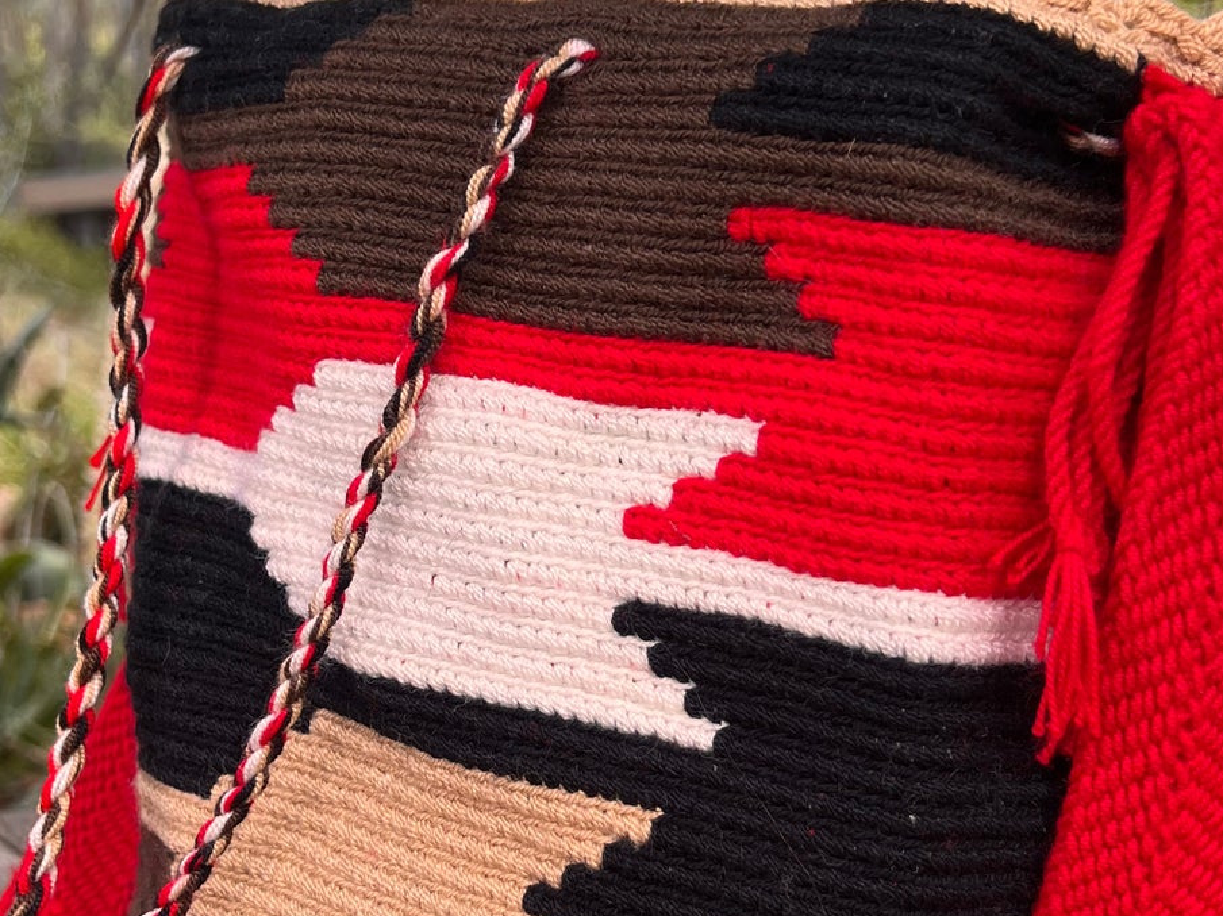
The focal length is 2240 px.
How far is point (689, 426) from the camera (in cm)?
44.2
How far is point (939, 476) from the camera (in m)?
0.426
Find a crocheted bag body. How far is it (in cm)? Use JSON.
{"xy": [606, 676], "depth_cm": 45.2}
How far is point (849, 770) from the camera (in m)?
0.431
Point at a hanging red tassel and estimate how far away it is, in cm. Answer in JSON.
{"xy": [1097, 442], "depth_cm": 42.7}
